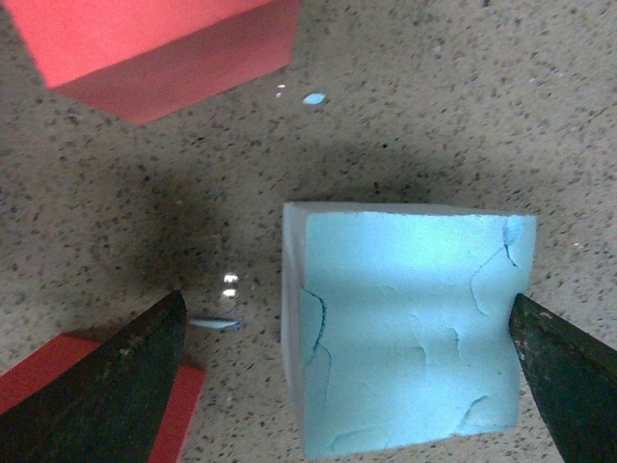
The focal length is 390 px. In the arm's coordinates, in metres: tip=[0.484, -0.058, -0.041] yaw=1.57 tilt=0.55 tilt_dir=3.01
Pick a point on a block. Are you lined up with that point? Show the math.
Block: at (138, 60)
Where the gripper would land: (347, 307)
Error right in the picture ≈ -0.051 m
Error up in the picture ≈ 0.056 m
Picture right, in the arm's axes = (cos(yaw), sin(yaw)) = (cos(1.57), sin(1.57)) = (0.001, 1.000)
Picture up, in the arm's axes = (-sin(yaw), cos(yaw)) = (-1.000, 0.001)
Move = error right × picture right + error up × picture up = -0.051 × (0.001, 1.000) + 0.056 × (-1.000, 0.001) = (-0.056, -0.051) m
Target = tip + move = (0.484, -0.058) + (-0.056, -0.051) = (0.428, -0.109) m
Distance to move = √((-0.056)² + (-0.051)²) = 0.076 m
Lined up (within 0.02 m)? 0.076 ≥ 0.02, so no
